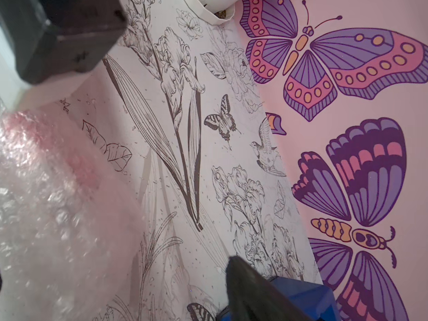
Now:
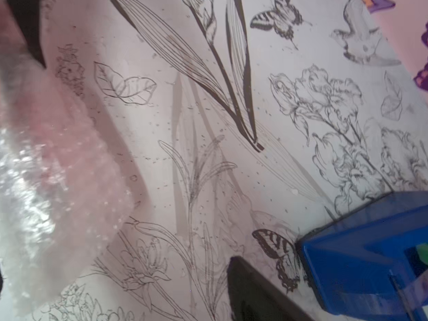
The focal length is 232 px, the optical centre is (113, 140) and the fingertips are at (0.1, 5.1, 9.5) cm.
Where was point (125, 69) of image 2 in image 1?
[109, 134]
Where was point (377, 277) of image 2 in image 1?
out of view
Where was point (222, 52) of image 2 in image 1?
[183, 139]
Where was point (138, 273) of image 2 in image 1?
out of view
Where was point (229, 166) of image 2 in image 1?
[177, 241]
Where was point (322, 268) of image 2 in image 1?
out of view
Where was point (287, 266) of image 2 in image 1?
out of view
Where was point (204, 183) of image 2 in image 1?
[157, 255]
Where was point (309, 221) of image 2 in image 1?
[226, 297]
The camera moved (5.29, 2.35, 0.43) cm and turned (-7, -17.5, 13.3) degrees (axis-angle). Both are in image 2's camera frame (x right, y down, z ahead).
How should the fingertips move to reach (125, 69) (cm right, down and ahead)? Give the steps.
In image 1: (109, 134)
Lens distortion: small
Corrected for the turn = (109, 134) rotated by (7, 17.5, -13.3) degrees = (177, 97)
Disparity in x = 177 - 125 = 52 px
Pixels from centre = 177 - 113 = 64 px
Depth = (focal length × move right - pixels from centre × move ahead) / disparity = (232 × 5.29 - 64 × 0.43) / 52 = (1227.28 - 27.52) / 52 = 1199.76 / 52 = 23.1 cm
Right of the camera ≈ 1.3 cm
Down from the camera ≈ -6.6 cm
From the fingertips = (right, down, depth) - fingertips = (1.3, -6.6, 23.1) - (0.1, 5.1, 9.5) = (1.2, -11.7, 13.6) cm
Between the fingers? no
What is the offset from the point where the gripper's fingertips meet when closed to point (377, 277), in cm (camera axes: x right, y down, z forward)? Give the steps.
In image 1: out of view, so can't triangulate
Estimated depth ≈ 17.0 cm
Right of the camera ≈ 19.5 cm
Down from the camera ≈ 9.4 cm
From the fingertips = (right, down, depth) - fingertips = (19.5, 9.4, 17.0) - (0.1, 5.1, 9.5) = (19.4, 4.3, 7.5) cm
Between the fingers? no
